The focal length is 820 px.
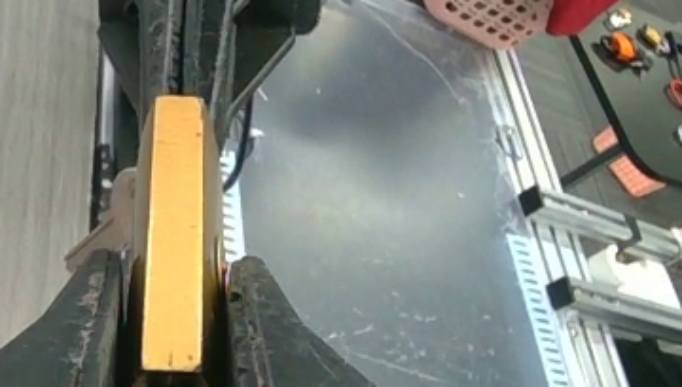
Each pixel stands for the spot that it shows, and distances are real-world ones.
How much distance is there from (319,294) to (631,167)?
791 millimetres

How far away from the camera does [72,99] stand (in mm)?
636

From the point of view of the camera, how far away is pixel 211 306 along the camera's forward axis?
0.118 meters

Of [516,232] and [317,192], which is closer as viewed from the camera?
[317,192]

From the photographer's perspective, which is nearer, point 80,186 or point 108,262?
point 108,262

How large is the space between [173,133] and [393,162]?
73.7 cm

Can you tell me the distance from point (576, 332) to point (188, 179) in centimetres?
83.3

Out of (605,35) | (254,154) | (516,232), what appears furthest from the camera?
(605,35)

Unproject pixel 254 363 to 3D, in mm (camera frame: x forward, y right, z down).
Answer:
(92, -10, 19)

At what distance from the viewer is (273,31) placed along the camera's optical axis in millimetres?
220

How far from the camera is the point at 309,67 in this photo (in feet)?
2.800

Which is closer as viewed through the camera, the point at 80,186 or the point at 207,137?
the point at 207,137

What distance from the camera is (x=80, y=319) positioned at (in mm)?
102

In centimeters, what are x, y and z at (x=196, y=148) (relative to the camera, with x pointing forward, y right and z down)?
(12.7, -2.3, -0.7)

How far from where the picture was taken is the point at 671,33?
1.582m

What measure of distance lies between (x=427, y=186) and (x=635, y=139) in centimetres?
53.1

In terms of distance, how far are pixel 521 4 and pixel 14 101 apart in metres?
0.635

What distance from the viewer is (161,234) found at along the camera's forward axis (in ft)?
0.386

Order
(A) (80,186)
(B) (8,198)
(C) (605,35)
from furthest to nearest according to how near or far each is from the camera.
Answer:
(C) (605,35)
(A) (80,186)
(B) (8,198)

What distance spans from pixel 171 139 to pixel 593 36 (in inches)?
53.15

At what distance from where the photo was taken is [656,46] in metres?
1.511

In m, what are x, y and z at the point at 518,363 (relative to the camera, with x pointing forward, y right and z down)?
(0.817, 0.159, 0.158)

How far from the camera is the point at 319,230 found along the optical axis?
2.419 feet
